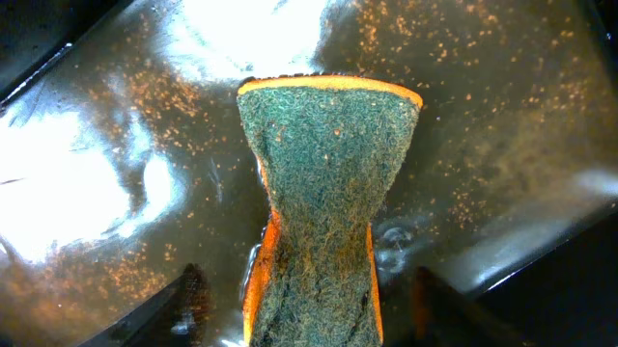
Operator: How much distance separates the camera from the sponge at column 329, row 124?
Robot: Around 8.5 cm.
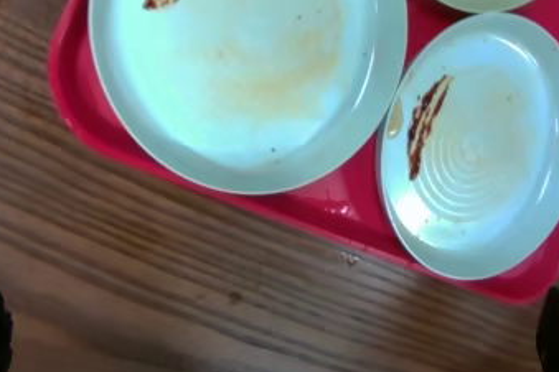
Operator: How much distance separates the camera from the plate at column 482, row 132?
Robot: Around 38.4 cm.
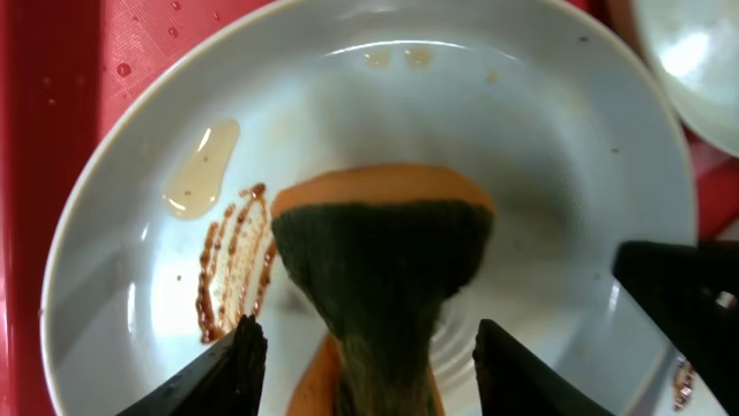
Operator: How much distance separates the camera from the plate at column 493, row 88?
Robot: Around 10.8 cm.
